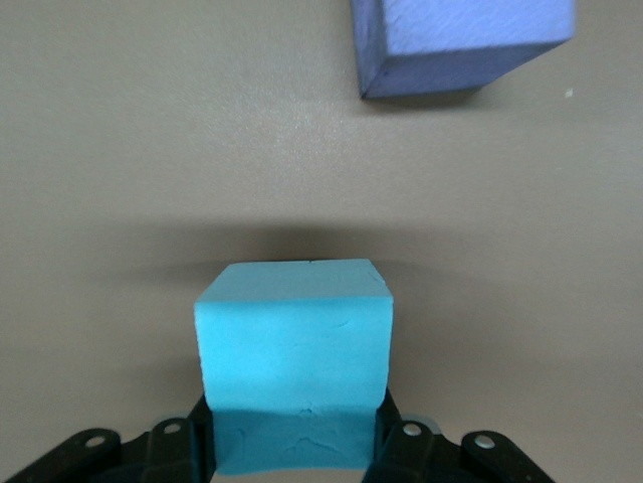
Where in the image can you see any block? (293, 341)
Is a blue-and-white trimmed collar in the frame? no
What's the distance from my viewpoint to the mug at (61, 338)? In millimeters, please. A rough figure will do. not found
